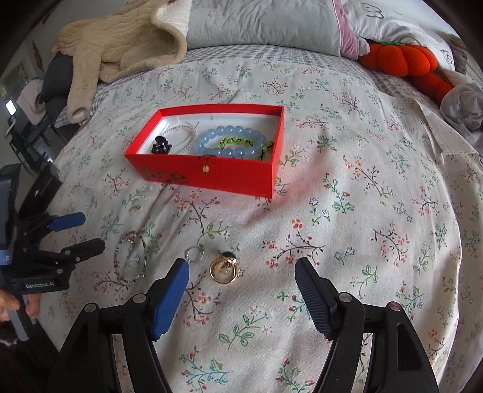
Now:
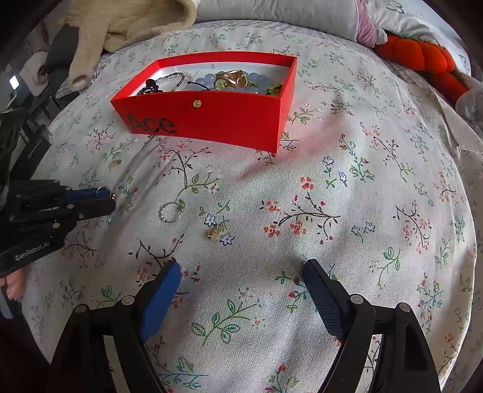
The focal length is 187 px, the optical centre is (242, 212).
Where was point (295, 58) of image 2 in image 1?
[282, 108]
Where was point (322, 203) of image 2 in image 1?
[309, 238]
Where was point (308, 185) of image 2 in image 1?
[298, 225]
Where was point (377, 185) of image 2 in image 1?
[357, 214]
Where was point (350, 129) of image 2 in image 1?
[333, 167]
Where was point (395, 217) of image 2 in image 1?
[373, 239]
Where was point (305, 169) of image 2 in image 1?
[295, 212]
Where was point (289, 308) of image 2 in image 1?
[289, 318]
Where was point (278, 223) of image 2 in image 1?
[276, 257]
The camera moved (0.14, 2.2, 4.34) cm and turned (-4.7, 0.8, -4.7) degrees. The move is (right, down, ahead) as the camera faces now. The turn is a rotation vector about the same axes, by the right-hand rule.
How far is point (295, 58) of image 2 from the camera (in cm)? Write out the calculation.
Match in image 1: (282, 108)
Lens distortion: too large to triangulate
Estimated depth ≈ 12.6 cm
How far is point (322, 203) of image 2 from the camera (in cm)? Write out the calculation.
Match in image 1: (309, 238)
Lens distortion: too large to triangulate
Estimated depth ≈ 13.0 cm
